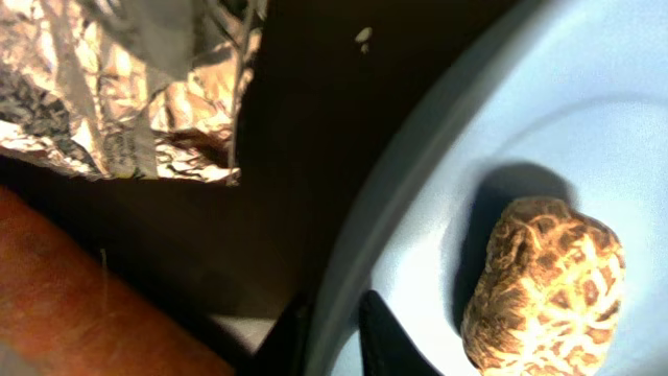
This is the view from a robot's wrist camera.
### Which way should the camera turn, right or left, for the carrot at (81, 328) to still be visible after whatever is at the centre of the current view has left the frame?
Left.

### Suppose the plate at (539, 121) gets bumped leftward in the photo. Does that move it toward the centre?
Yes.

### A person stands in front of the camera, facing it. Which of their hands, left or right, is nearer to the plate at (539, 121)?
Left.

